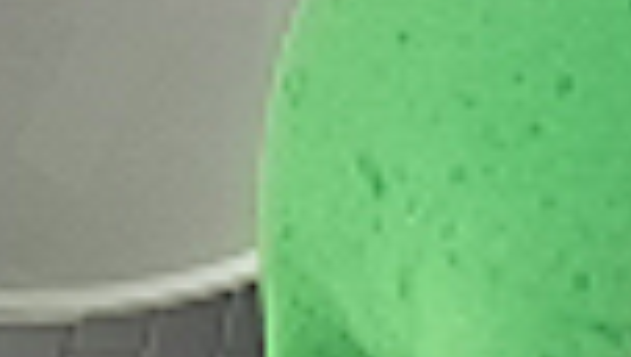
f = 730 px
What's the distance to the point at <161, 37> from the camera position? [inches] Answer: 18.7
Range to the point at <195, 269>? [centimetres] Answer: 45.6
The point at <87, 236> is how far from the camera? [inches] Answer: 17.6
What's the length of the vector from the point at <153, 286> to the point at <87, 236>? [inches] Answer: 1.9
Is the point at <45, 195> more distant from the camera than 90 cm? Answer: no
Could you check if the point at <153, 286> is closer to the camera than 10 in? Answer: no
